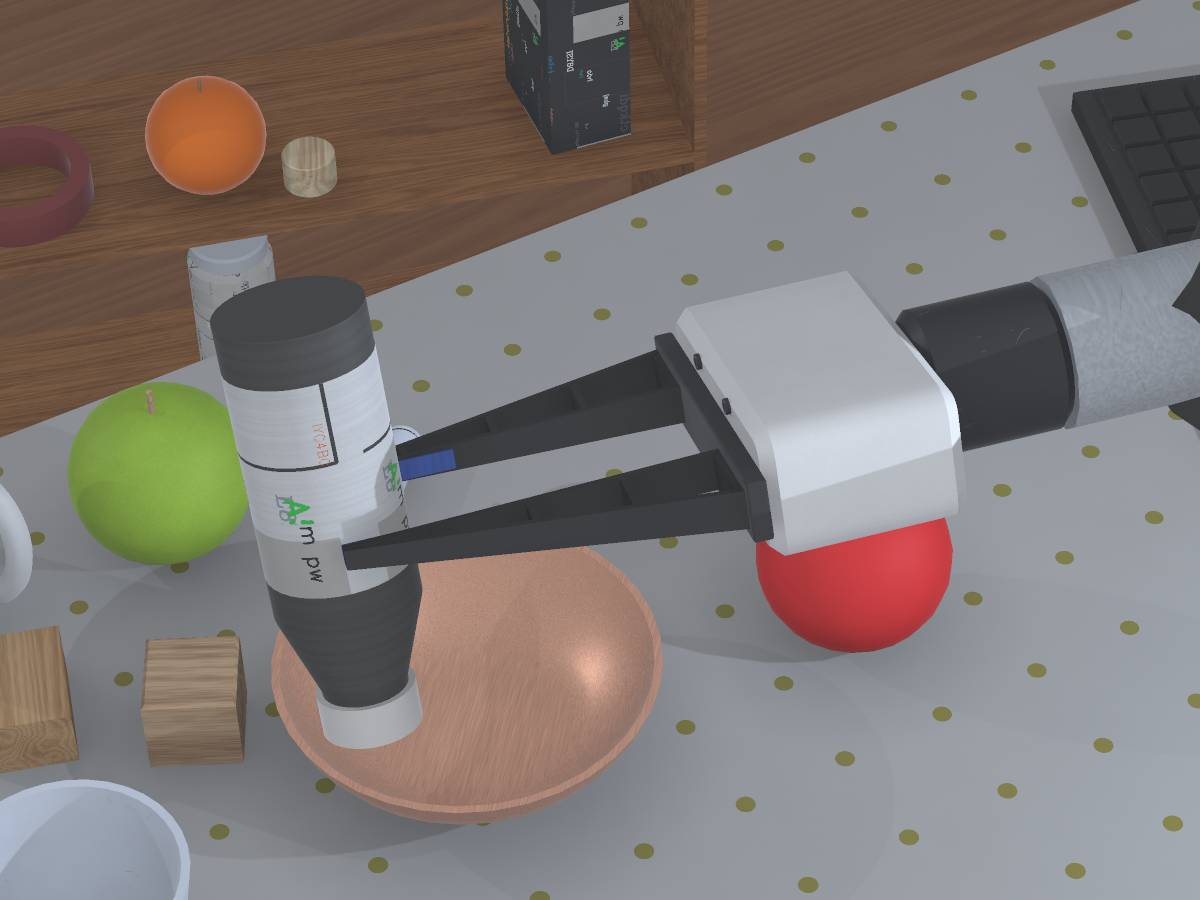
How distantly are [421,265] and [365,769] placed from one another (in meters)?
1.467

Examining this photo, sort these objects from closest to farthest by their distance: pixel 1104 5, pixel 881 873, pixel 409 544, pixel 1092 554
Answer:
pixel 409 544, pixel 881 873, pixel 1092 554, pixel 1104 5

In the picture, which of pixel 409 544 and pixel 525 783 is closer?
pixel 409 544

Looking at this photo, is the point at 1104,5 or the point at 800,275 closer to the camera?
the point at 800,275

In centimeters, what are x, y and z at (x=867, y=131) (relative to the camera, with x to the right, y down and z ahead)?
(11.7, -14.0, 148.9)

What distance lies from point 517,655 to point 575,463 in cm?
10.8

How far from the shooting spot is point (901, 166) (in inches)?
57.93

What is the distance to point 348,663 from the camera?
97.9 centimetres

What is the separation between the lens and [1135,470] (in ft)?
4.386

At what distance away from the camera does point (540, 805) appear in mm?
1180

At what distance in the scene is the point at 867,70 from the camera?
9.284 ft

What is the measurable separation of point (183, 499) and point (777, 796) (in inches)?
9.77

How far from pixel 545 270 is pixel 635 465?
0.123 meters

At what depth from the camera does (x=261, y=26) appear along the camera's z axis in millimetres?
2887

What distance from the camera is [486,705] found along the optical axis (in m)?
1.250

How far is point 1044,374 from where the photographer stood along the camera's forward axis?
986mm

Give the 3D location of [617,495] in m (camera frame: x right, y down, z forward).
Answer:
(0.005, 0.013, 0.968)

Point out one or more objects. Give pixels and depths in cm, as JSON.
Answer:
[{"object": "block", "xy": [194, 701], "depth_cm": 121.4}]
